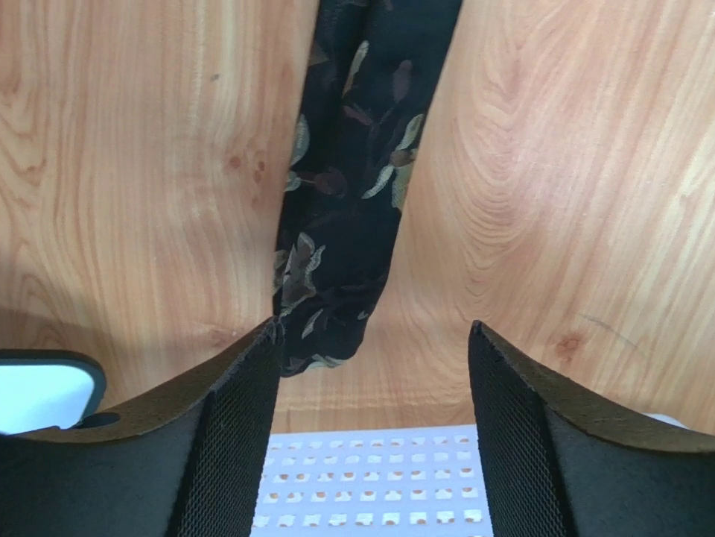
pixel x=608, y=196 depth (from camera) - 19.9 cm.
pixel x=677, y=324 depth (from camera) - 22.2 cm.
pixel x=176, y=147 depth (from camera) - 20.8 cm.
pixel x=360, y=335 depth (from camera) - 22.6 cm.
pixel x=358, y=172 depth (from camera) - 19.4 cm.
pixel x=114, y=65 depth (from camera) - 19.6 cm.
